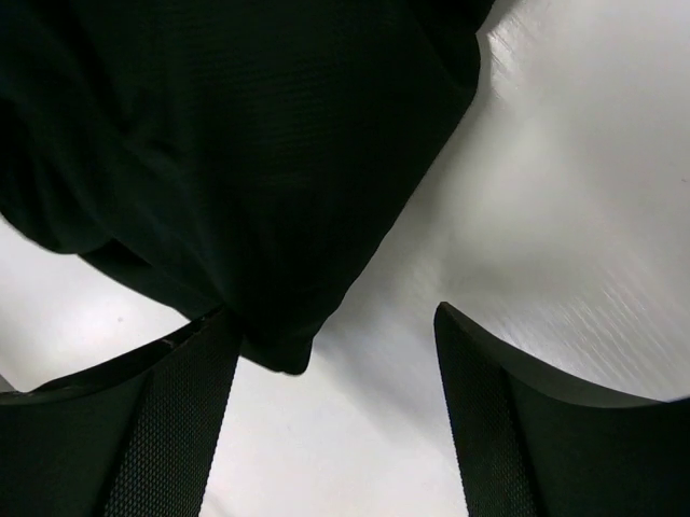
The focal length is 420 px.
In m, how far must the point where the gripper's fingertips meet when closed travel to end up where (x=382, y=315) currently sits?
0.028

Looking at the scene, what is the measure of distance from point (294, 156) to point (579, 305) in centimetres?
10.4

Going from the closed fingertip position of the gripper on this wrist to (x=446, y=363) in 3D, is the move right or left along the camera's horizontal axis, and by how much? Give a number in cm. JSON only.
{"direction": "right", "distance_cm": 3.5}

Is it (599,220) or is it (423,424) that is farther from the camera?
(423,424)

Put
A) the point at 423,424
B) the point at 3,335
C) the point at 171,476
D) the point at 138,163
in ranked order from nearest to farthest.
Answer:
1. the point at 171,476
2. the point at 138,163
3. the point at 423,424
4. the point at 3,335

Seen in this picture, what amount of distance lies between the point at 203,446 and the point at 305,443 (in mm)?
121

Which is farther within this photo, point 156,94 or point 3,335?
point 3,335

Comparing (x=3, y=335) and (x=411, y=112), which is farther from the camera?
(x=3, y=335)

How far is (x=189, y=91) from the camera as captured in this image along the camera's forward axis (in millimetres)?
112

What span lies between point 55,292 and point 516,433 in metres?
0.275

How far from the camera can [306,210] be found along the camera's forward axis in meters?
0.121

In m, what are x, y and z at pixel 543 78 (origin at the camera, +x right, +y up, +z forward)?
(0.053, 0.050, 0.116)

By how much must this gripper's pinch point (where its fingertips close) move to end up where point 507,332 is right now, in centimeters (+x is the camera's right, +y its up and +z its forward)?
(6.2, -0.9, 0.3)

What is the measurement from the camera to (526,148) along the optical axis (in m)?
0.125

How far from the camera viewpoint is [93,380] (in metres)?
0.078

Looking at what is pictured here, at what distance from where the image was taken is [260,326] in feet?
0.459

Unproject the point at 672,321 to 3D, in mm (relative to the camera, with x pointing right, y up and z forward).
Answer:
(100, -20, 129)

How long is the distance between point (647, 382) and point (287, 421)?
16.3cm

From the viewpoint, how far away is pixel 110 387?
0.074m

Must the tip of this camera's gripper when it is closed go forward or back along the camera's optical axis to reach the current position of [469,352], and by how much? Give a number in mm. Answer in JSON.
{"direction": "back", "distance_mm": 45}

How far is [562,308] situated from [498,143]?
0.060 meters

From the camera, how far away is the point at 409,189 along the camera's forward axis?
0.427 ft

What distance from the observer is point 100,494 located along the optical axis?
0.070 m

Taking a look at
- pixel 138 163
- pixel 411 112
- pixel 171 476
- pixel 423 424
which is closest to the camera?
pixel 171 476

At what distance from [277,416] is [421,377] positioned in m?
0.089

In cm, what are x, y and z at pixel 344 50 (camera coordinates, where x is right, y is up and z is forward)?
(-0.2, 5.1, 10.2)

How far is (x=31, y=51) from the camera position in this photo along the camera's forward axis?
13.6cm
